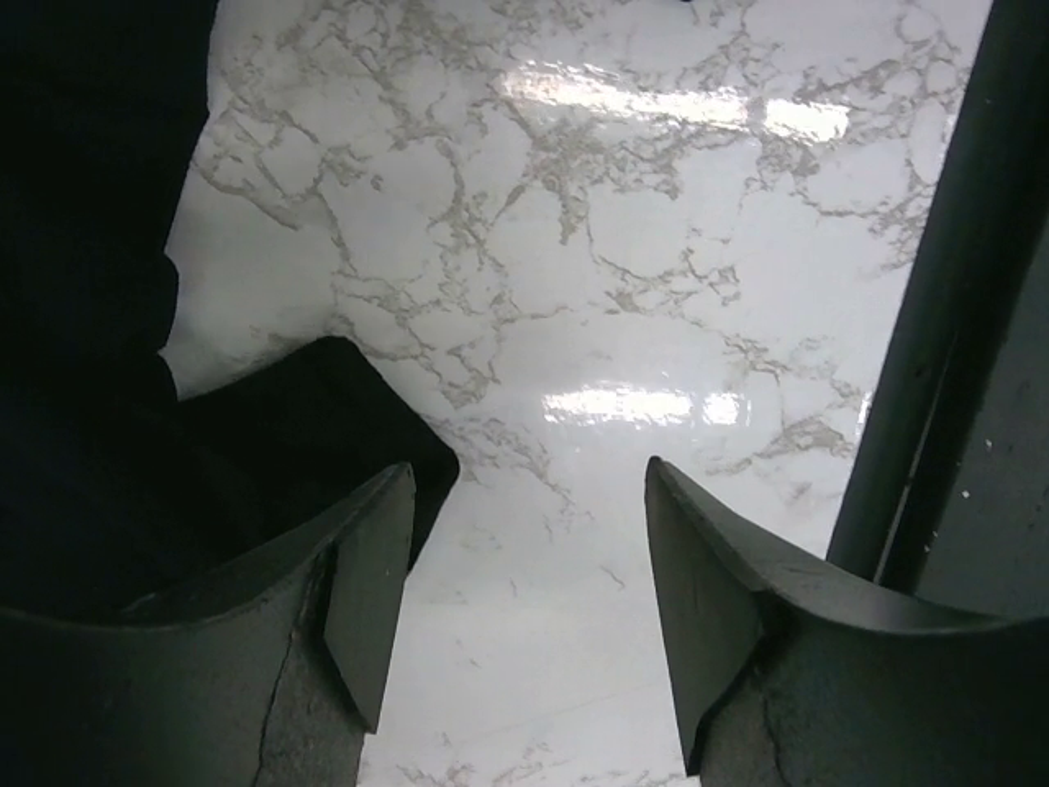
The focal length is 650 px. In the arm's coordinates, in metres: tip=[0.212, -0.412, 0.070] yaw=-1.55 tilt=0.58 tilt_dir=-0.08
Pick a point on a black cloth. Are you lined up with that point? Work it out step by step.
Black cloth: pixel (82, 197)
Going straight down, the gripper lands at: (517, 401)
Error right in the image ≈ -0.112 m
Error up in the image ≈ 0.063 m
Image right, in the arm's axes = (cos(yaw), sin(yaw)) = (cos(-1.55), sin(-1.55)) = (0.021, -1.000)
Image up, in the arm's axes = (-sin(yaw), cos(yaw)) = (1.000, 0.021)
Move = error right * image right + error up * image up = -0.112 * (0.021, -1.000) + 0.063 * (1.000, 0.021) = (0.061, 0.113) m
Goal = tip + move = (0.212, -0.412) + (0.061, 0.113) = (0.273, -0.299) m
Distance to move = sqrt(0.061^2 + 0.113^2) = 0.128 m
Lined up (within 0.02 m)? 0.128 >= 0.02, so no
